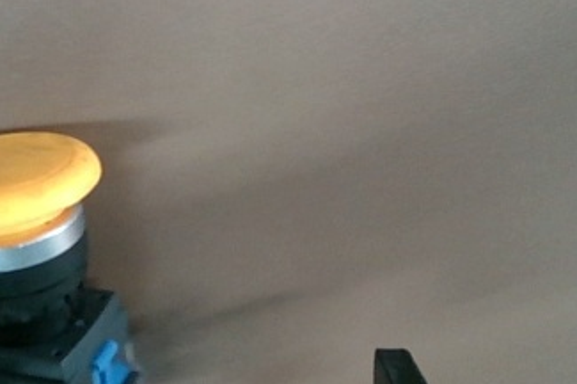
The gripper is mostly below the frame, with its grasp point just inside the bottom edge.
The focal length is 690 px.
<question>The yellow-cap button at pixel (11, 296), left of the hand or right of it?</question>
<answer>Left</answer>
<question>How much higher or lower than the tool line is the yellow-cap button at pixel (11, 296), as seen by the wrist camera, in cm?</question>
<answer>Up 2.8cm</answer>
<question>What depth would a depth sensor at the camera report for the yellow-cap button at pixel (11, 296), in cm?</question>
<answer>About 13.5cm</answer>
